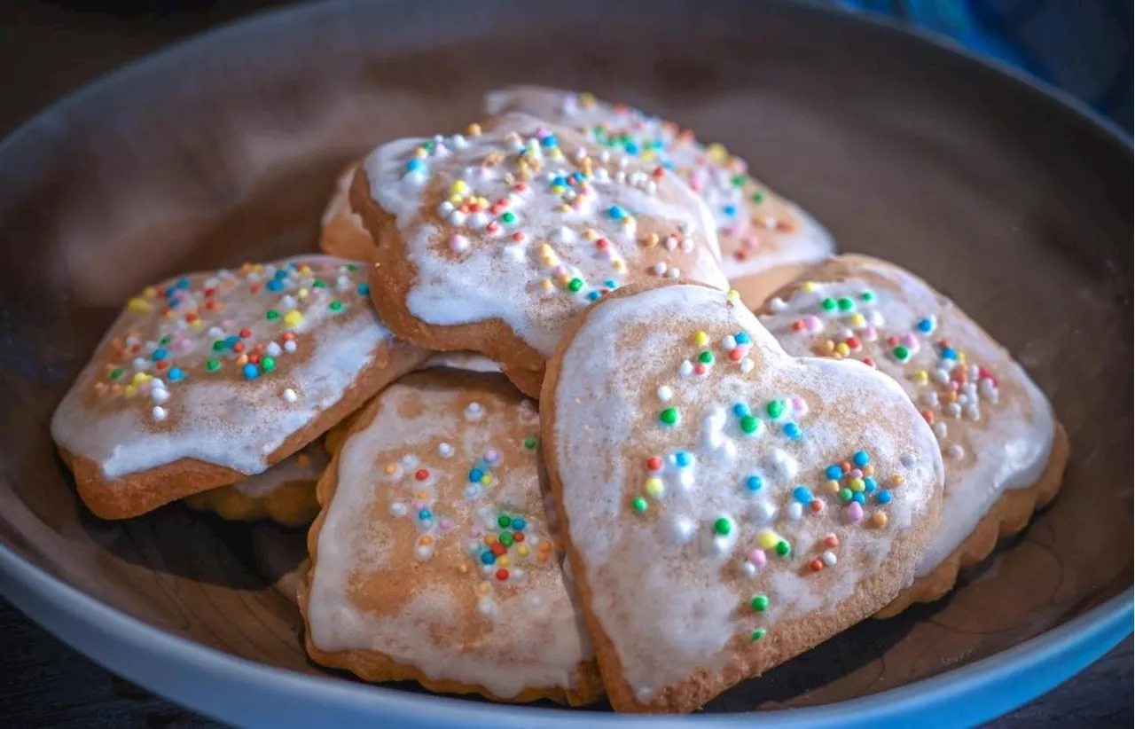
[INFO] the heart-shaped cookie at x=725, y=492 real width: 60 millimetres
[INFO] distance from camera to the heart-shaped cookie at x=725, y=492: 212 millimetres
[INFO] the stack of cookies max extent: 161 millimetres
